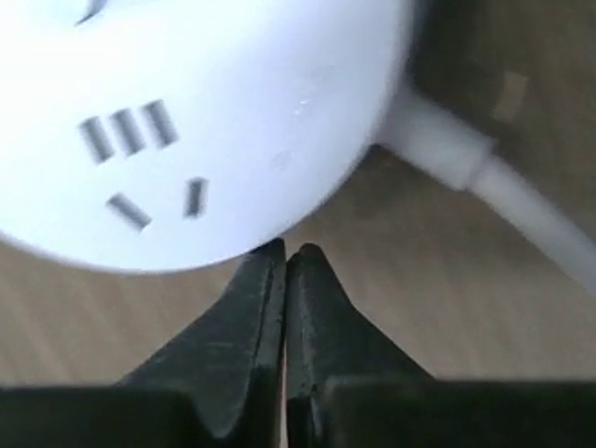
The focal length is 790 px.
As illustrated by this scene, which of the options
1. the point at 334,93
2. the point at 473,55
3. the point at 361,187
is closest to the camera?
the point at 334,93

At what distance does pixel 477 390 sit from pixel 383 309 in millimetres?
138

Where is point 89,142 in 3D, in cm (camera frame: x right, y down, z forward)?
(-3.5, -1.4, 13.0)

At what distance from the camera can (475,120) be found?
14.2 centimetres

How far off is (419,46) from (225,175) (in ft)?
0.138

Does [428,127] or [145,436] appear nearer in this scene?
[145,436]

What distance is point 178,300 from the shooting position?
185mm

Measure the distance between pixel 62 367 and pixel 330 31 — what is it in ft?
0.444

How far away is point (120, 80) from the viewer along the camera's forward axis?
123mm

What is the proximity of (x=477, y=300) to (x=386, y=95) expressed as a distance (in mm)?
65

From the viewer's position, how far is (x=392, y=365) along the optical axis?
0.087 meters

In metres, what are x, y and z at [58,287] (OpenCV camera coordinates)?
(-0.058, 0.015, 0.193)

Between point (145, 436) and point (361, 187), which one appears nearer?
point (145, 436)

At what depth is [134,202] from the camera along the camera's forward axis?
134mm

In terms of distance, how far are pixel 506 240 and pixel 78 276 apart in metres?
0.100

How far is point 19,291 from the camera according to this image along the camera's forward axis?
198 mm

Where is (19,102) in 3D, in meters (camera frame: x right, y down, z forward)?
(-0.047, -0.020, 0.130)

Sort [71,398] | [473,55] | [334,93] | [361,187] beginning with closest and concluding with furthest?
[71,398], [334,93], [473,55], [361,187]

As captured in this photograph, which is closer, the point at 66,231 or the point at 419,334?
the point at 66,231

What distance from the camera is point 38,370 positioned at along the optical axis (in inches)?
8.33

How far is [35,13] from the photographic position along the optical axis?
0.120 metres

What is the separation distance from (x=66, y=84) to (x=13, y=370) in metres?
0.114

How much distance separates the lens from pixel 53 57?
0.123 metres
